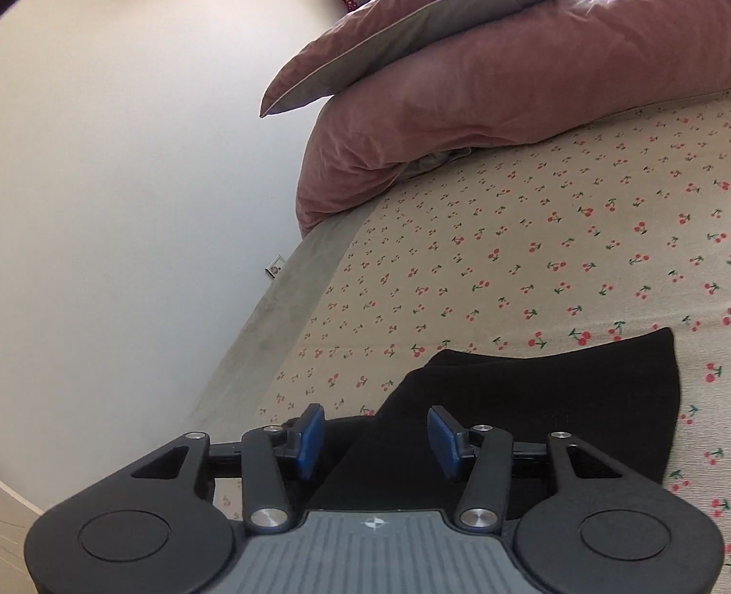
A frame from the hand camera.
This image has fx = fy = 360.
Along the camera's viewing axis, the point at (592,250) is 28.2cm out.
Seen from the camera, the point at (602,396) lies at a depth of 17.9cm.
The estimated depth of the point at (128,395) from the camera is 99.5cm.
